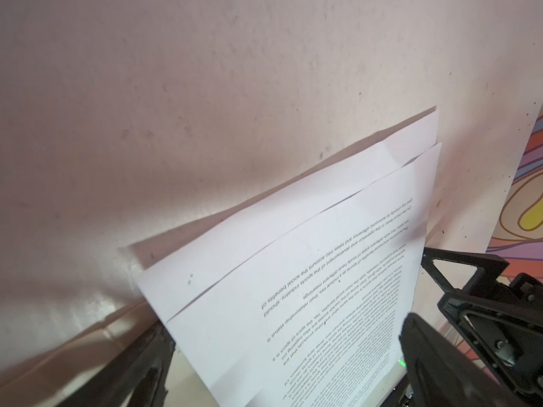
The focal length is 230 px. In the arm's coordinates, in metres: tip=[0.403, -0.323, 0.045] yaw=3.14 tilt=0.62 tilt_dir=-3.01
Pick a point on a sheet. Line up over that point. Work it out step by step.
Sheet: at (287, 336)
Going straight down, the gripper lands at: (249, 289)
Offset right in the image ≈ 0.025 m
Offset up in the image ≈ -0.049 m
Image right, in the arm's axes = (cos(yaw), sin(yaw)) = (cos(3.14), sin(3.14)) = (-1.000, 0.002)
Image up, in the arm's axes = (-sin(yaw), cos(yaw)) = (-0.002, -1.000)
Move = offset right × image right + offset up × image up = 0.025 × (-1.000, 0.002) + (-0.049) × (-0.002, -1.000) = (-0.025, 0.049) m
New position = tip + move = (0.403, -0.323) + (-0.025, 0.049) = (0.378, -0.274) m
Length of the move = √((-0.025)² + 0.049²) = 0.055 m
Lined up to begin with (within 0.02 m)? 0.055 ≥ 0.02, so no
